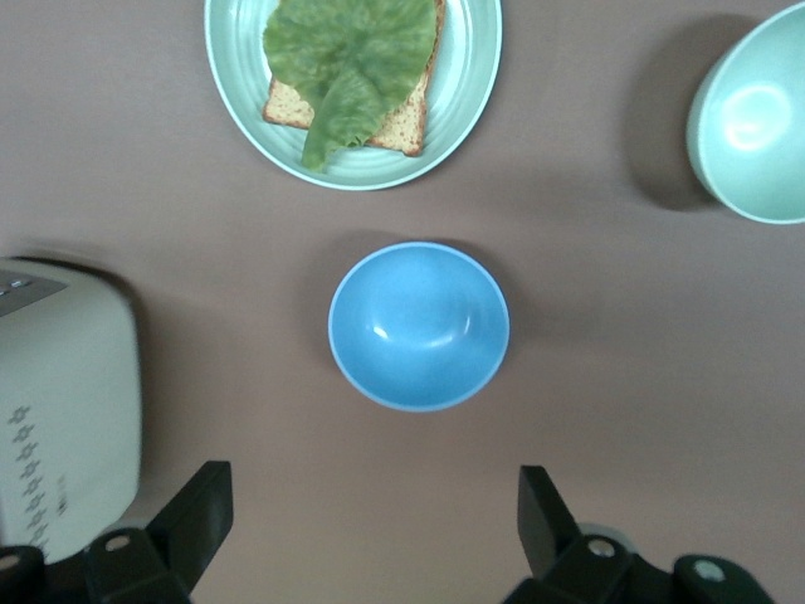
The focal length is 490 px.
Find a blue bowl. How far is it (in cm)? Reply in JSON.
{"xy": [418, 311], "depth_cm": 40.7}
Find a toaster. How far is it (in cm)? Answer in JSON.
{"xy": [71, 405], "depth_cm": 33.3}
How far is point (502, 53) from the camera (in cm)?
34.9
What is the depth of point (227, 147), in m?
0.376
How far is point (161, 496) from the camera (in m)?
0.491
